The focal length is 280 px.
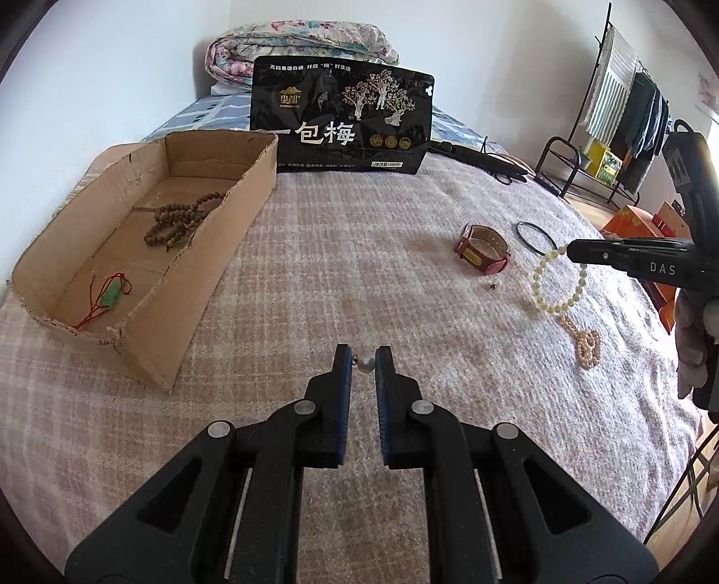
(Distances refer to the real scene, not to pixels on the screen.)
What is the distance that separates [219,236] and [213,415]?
112 mm

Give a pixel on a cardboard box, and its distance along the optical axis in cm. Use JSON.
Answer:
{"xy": [225, 216], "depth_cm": 16.4}

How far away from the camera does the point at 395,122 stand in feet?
1.049

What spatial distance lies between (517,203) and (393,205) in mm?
238

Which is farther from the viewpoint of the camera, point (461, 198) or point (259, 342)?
point (461, 198)

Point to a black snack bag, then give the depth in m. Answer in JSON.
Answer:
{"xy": [342, 121], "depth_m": 0.305}

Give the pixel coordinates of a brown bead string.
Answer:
(180, 220)

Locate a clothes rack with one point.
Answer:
(620, 117)

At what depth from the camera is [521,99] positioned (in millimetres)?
1409

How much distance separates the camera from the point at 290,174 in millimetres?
321

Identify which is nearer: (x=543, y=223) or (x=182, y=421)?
(x=182, y=421)

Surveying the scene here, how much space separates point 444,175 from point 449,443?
40.6 cm

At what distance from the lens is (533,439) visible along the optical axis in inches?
5.47

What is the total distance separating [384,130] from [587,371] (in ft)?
1.181

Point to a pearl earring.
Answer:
(365, 363)

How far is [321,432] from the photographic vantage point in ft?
0.233

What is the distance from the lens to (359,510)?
0.106 m

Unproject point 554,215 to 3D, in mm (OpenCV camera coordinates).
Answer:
(347, -121, 396)

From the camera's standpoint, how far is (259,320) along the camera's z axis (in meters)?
0.175

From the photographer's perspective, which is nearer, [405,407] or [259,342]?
[405,407]

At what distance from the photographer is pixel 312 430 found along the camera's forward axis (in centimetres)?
7.2

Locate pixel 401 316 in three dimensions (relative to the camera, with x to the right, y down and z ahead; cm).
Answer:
(2.9, 2.4, 19.5)
